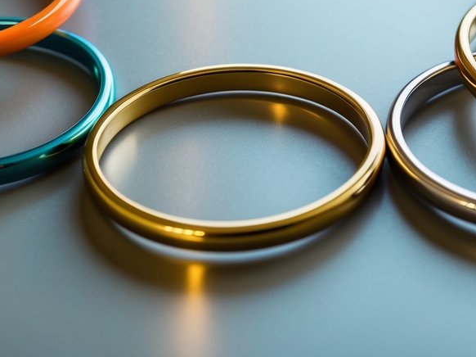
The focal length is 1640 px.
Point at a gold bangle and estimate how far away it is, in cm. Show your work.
Position in the image: (235, 228)
Edge pixels: (86, 171), (383, 145)
Span in the image = √((383 - 86)² + (171 - 145)²) = 298 px
Actual span ≈ 6.6 cm
Depth = focal length · actual span / span in the image = 1640 · 6.6 / 298 = 36.3 cm
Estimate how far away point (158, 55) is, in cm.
41.7
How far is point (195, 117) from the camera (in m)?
0.394
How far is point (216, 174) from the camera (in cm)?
37.4
